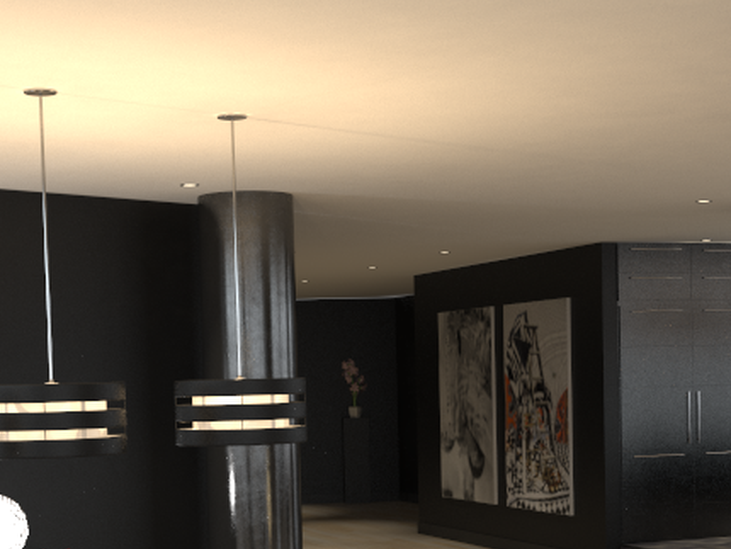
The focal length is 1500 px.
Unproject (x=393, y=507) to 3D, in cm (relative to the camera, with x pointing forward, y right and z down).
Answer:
(1905, 36, 298)

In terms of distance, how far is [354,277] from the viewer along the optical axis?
1616 centimetres

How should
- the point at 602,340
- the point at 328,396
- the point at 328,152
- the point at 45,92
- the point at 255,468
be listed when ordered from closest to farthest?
the point at 45,92 < the point at 328,152 < the point at 255,468 < the point at 602,340 < the point at 328,396

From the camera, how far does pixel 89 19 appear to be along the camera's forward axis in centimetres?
451

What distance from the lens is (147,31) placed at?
15.3ft

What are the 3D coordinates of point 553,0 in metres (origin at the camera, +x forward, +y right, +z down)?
(4.47, 0.54, -0.78)

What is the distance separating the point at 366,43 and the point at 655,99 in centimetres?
163

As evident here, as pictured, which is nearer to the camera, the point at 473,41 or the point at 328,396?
the point at 473,41

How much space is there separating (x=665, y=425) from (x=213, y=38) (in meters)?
8.62

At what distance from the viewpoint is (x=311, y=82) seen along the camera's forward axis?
5541mm

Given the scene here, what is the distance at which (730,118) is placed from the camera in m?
6.60

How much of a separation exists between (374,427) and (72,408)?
49.0 ft

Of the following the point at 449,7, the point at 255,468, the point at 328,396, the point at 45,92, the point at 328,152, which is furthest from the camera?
the point at 328,396

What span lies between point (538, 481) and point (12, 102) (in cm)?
851

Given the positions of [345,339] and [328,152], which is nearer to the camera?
[328,152]

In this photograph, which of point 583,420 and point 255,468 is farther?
point 583,420

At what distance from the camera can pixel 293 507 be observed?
8558mm

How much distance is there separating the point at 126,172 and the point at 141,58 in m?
2.68

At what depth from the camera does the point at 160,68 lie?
5.22 m

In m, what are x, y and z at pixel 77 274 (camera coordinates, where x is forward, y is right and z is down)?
(8.46, -1.62, 0.00)

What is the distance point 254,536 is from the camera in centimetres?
842

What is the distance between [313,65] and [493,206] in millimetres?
4582

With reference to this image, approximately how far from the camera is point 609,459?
40.7 ft
